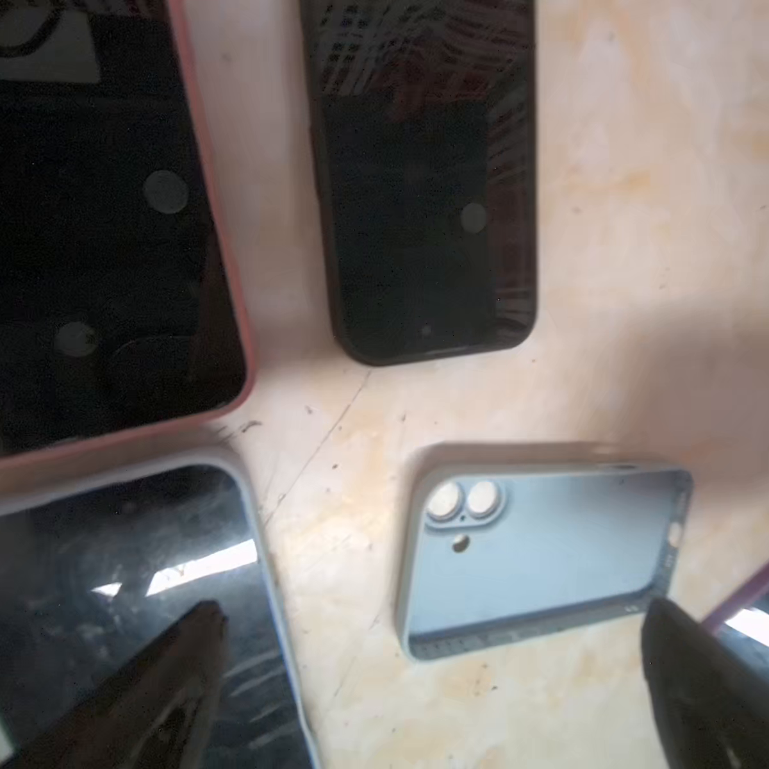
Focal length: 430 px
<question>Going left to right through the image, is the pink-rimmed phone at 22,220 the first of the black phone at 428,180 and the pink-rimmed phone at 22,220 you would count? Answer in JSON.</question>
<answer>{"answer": "yes"}</answer>
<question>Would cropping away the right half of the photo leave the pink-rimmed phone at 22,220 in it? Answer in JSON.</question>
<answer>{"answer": "yes"}</answer>
